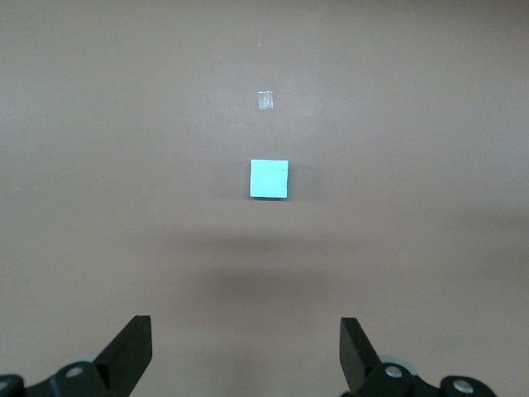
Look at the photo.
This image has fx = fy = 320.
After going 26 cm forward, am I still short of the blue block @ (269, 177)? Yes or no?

Yes

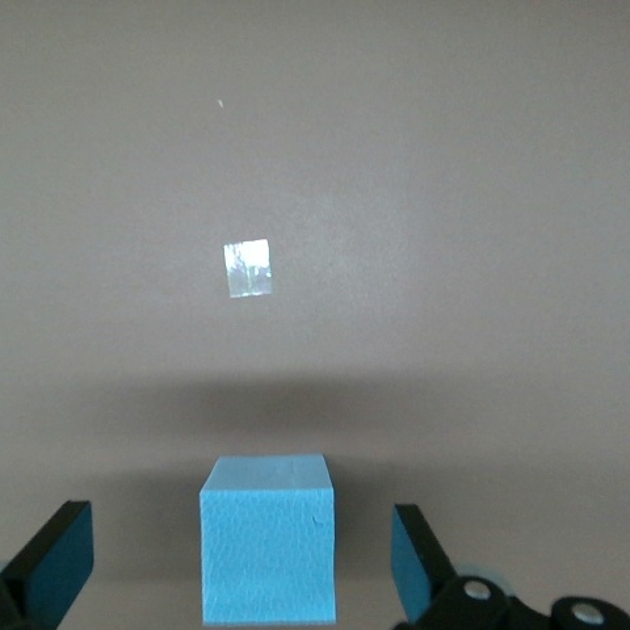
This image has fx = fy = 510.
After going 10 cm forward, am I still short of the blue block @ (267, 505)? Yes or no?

No

